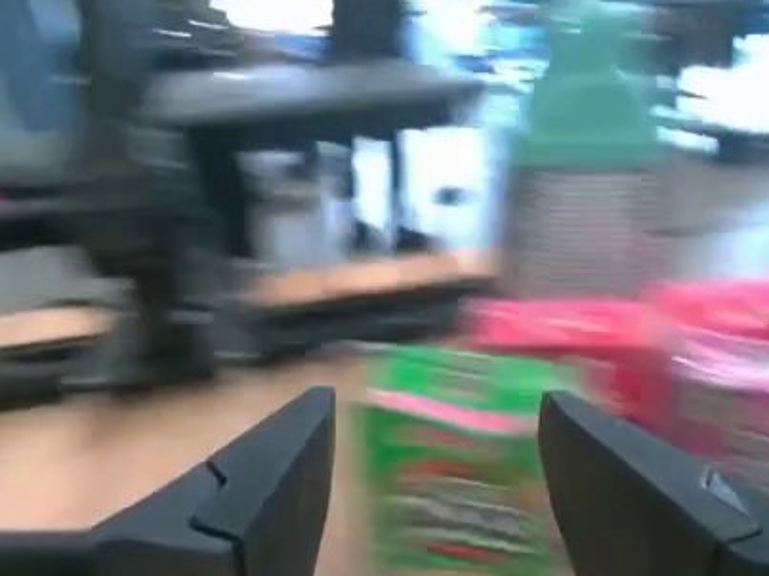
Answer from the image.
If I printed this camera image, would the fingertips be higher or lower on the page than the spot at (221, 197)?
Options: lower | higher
lower
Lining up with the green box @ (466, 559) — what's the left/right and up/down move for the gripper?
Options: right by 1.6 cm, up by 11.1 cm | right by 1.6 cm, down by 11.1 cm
right by 1.6 cm, down by 11.1 cm
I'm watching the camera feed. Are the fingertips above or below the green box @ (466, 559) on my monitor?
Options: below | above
above
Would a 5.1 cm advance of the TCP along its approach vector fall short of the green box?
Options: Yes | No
Yes
